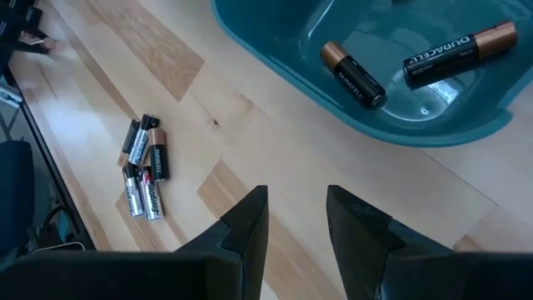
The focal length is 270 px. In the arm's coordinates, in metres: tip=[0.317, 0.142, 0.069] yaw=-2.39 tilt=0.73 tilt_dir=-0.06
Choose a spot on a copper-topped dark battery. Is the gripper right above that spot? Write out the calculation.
Copper-topped dark battery: at (367, 91)
Spot straight below the gripper: (346, 196)
Gap right in the image ≈ 0.018 m
Gap up in the image ≈ 0.061 m
Image right, in the arm's axes = (cos(yaw), sin(yaw)) = (cos(-2.39), sin(-2.39)) = (-0.731, -0.683)
Image up, in the arm's axes = (-sin(yaw), cos(yaw)) = (0.683, -0.731)
Move = gap right * image right + gap up * image up = 0.018 * (-0.731, -0.683) + 0.061 * (0.683, -0.731) = (0.029, -0.057) m
Target = tip + move = (0.317, 0.142) + (0.029, -0.057) = (0.346, 0.085) m
Distance to move = sqrt(0.029^2 + (-0.057)^2) = 0.064 m
Lined up (within 0.02 m)? 0.064 >= 0.02, so no
